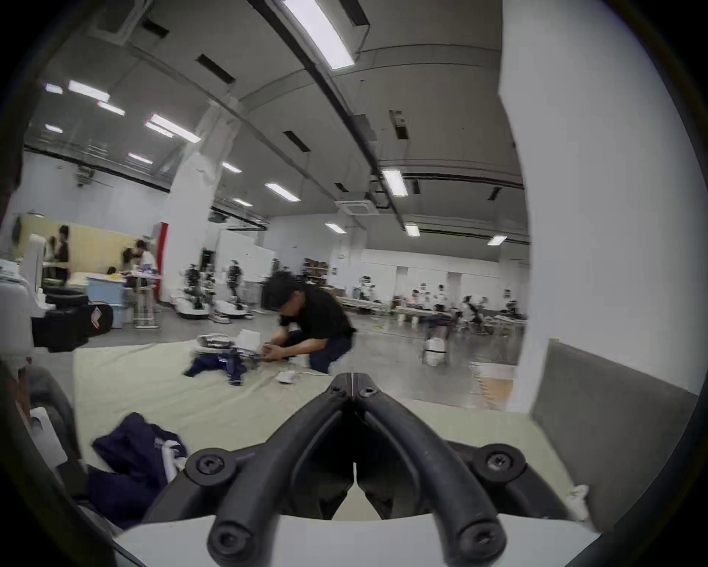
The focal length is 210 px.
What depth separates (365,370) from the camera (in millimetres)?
2499

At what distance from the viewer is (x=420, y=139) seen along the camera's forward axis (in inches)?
189.76

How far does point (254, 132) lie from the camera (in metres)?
3.749

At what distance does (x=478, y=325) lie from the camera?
607.5 cm

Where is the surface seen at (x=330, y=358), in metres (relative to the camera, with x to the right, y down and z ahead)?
(-0.152, 0.479, 1.301)

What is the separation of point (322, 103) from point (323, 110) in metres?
0.221

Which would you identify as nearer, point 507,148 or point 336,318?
point 336,318

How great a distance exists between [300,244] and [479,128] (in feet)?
27.647

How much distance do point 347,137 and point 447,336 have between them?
5.748m

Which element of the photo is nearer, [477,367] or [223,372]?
[223,372]

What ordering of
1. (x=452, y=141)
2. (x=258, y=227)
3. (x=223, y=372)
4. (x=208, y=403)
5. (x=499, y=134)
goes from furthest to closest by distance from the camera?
(x=258, y=227) > (x=452, y=141) > (x=499, y=134) > (x=223, y=372) > (x=208, y=403)

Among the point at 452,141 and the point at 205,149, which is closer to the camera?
the point at 205,149

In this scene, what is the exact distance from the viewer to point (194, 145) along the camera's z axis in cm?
299.0

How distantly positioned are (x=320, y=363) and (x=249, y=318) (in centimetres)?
344.9

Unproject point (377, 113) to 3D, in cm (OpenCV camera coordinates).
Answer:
(59.6, -430.0, 413.0)

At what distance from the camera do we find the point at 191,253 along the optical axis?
353.6 cm

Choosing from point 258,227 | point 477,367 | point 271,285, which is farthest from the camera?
point 258,227

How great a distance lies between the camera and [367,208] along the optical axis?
19.132 feet

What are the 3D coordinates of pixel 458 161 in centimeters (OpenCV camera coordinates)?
(319.8, -376.6, 523.9)

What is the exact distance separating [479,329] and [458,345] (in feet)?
7.871

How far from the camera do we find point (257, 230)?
32.092 ft

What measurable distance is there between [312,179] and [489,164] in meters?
5.724

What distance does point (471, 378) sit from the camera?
2330 millimetres
